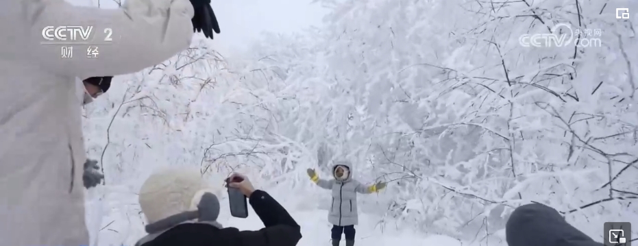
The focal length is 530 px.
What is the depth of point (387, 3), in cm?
225.2
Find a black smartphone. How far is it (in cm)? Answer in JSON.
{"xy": [237, 199], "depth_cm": 189.0}
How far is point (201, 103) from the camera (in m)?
2.138
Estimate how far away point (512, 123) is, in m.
2.176
